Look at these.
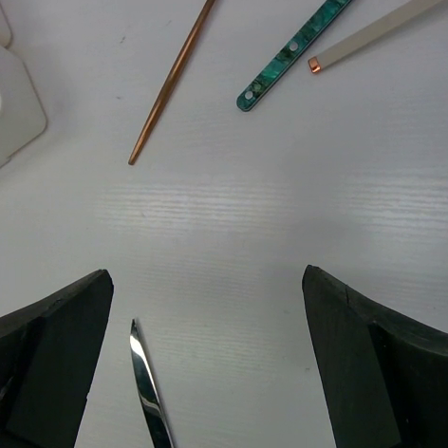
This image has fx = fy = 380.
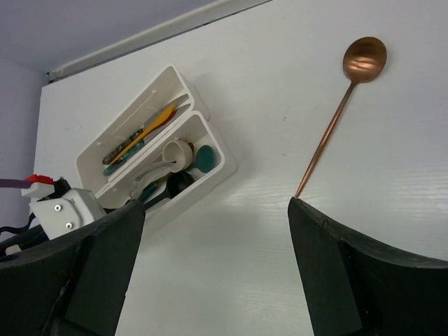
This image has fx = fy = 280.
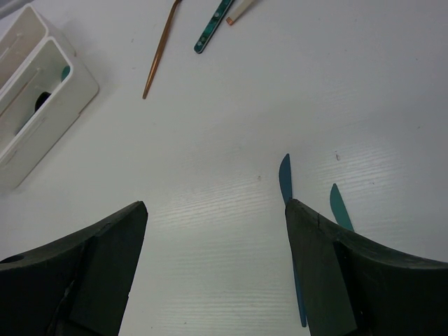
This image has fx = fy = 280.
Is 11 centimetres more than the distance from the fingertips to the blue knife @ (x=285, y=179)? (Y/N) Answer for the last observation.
N

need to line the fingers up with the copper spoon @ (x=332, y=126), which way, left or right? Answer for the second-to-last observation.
right

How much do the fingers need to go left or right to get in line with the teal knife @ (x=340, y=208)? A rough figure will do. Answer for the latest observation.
right by 13 centimetres

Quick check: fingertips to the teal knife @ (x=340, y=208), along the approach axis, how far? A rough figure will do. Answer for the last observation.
about 8 centimetres

